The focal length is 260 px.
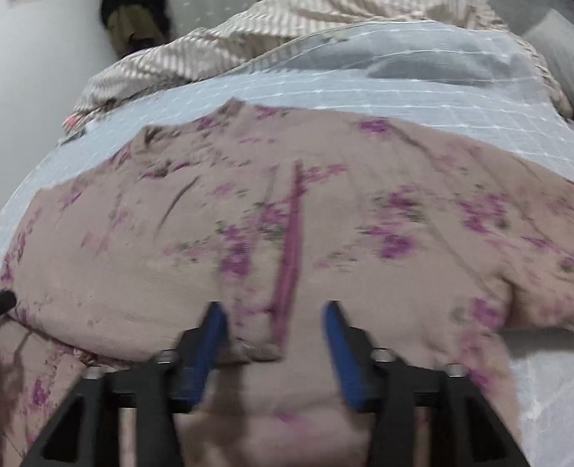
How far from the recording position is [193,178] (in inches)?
9.34

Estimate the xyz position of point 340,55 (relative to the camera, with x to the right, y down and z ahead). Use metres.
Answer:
(0.123, -0.391, 0.455)

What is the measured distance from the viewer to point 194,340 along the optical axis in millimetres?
82

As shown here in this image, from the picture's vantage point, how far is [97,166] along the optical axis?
325mm

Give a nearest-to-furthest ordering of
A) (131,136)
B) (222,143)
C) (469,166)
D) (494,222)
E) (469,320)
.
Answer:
1. (469,320)
2. (494,222)
3. (469,166)
4. (222,143)
5. (131,136)

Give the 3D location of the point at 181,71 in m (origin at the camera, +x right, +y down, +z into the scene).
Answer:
(-0.307, -0.487, 0.604)

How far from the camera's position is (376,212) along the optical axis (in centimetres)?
17.1

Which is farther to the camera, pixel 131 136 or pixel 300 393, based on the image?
pixel 131 136

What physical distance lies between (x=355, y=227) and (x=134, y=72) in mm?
854

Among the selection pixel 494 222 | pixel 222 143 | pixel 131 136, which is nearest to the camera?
pixel 494 222

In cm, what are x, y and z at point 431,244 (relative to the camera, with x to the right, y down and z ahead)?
(9.2, 0.7, 14.4)

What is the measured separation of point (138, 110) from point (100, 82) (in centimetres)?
30.0

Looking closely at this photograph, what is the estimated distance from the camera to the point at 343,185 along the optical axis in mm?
191

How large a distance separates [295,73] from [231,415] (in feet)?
1.999

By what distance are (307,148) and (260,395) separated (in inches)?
7.99

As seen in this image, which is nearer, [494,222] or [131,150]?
[494,222]

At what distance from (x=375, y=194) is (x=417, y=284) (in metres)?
0.076

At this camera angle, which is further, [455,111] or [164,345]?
[455,111]

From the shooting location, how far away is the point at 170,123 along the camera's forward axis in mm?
410

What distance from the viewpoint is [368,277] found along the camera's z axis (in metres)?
0.143

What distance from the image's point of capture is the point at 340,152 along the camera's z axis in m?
0.216

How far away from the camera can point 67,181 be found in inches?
13.00

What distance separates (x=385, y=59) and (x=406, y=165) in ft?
1.307
